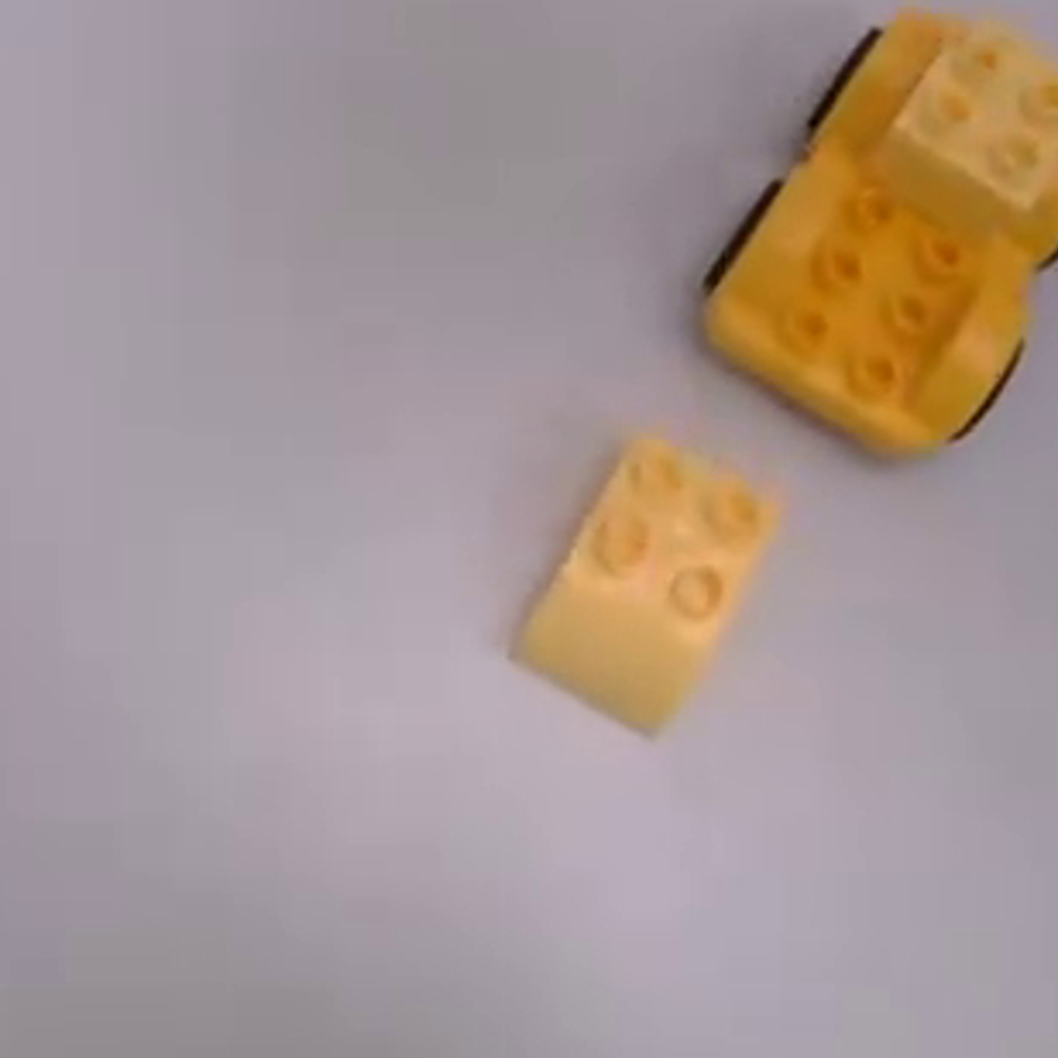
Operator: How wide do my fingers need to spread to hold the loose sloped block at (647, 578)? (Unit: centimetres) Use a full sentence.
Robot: The real width of the loose sloped block at (647, 578) is roughly 3.3 cm.
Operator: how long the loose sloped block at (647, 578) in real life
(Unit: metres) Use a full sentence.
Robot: The true length of the loose sloped block at (647, 578), not its pixel size, is 0.051 m.
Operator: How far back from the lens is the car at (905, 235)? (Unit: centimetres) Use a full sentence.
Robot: In this image, the depth of the car at (905, 235) is roughly 27.9 cm.
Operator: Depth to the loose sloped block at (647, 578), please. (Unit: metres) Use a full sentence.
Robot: The camera is separated from the loose sloped block at (647, 578) by 0.245 m.
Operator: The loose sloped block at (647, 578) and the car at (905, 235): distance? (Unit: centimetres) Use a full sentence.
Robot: The 3D distance between the loose sloped block at (647, 578) and the car at (905, 235) comes to 9.5 cm.
